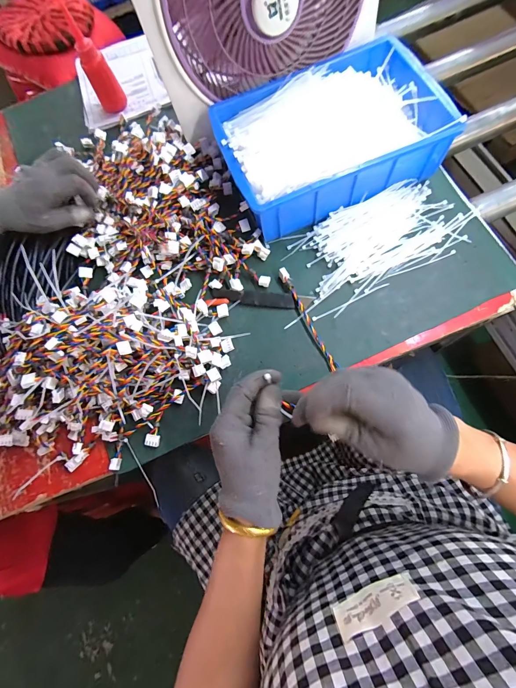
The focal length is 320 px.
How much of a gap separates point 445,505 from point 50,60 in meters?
1.54

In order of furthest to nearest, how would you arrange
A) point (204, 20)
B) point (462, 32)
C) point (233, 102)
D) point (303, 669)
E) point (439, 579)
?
point (462, 32) > point (233, 102) > point (204, 20) > point (439, 579) > point (303, 669)

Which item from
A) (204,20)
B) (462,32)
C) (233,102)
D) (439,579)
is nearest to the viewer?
(439,579)

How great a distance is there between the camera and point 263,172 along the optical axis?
41.9 cm

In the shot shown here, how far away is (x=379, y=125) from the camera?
1.473ft

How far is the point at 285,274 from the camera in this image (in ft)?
1.48

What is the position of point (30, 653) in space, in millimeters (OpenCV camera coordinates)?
(-730, 995, 1017)

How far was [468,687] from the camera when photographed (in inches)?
7.23

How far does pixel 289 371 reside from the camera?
0.43 m

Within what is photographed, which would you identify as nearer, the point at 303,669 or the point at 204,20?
the point at 303,669

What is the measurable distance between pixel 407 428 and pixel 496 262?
32.5 cm

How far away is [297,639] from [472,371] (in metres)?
1.07

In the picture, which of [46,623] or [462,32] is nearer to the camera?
[46,623]

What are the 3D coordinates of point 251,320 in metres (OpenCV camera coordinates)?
(-0.009, -0.033, 0.450)

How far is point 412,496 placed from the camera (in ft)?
1.52

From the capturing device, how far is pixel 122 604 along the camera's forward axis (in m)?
1.00

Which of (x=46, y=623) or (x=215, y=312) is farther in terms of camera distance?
(x=46, y=623)

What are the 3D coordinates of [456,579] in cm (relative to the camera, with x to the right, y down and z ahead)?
(15.3, 18.1, 24.4)

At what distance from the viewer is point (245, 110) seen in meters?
0.47

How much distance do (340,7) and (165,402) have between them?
569mm

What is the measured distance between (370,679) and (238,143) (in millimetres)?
548

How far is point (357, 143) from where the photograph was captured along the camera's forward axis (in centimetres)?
44.1

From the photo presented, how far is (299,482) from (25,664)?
116.7 cm
